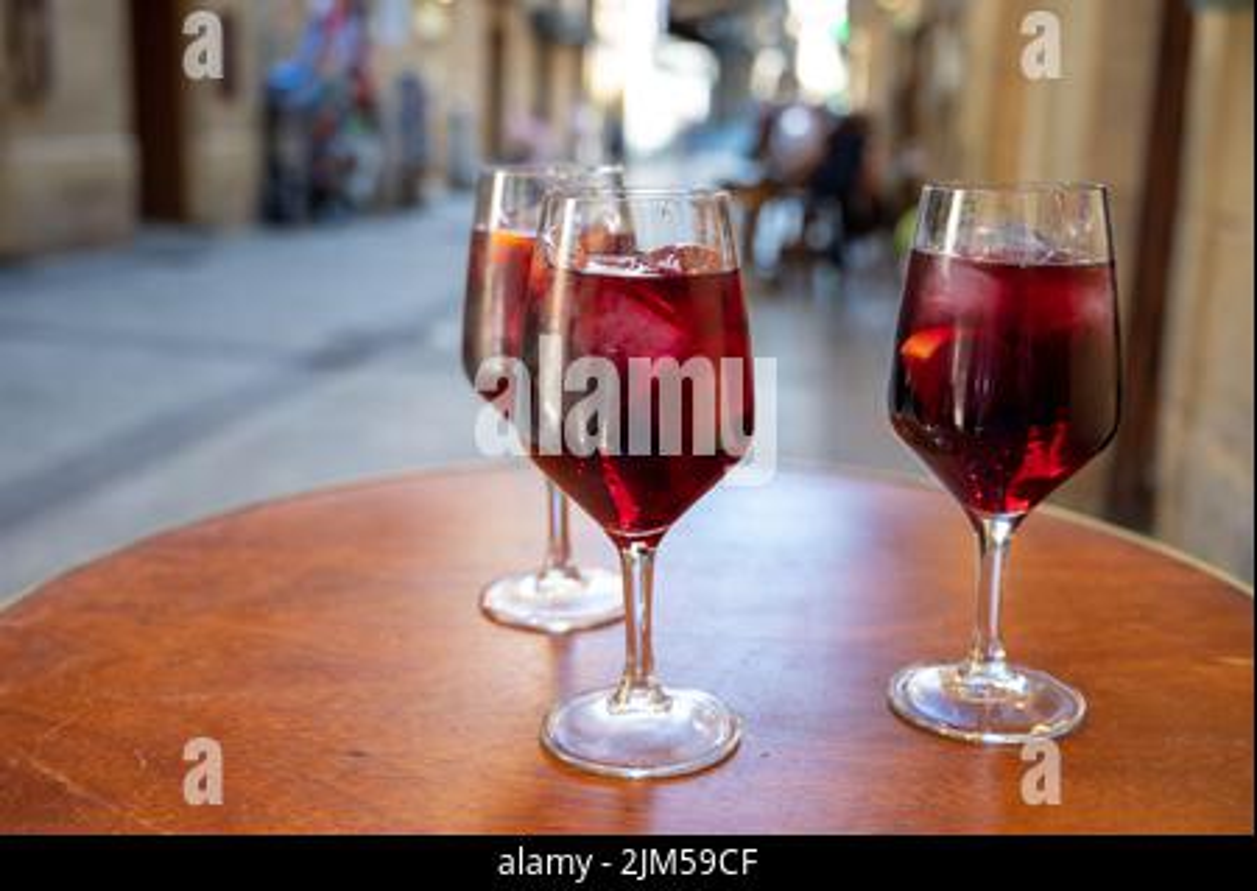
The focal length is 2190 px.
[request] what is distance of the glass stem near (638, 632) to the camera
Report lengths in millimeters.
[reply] 787
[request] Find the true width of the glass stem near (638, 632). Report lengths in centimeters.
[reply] 0.8
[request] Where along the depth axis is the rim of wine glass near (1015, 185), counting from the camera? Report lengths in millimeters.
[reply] 795
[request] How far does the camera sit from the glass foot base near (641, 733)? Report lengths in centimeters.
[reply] 77.8
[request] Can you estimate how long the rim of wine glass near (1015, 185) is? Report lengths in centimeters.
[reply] 6.7
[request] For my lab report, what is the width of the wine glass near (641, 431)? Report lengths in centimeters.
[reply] 7.5
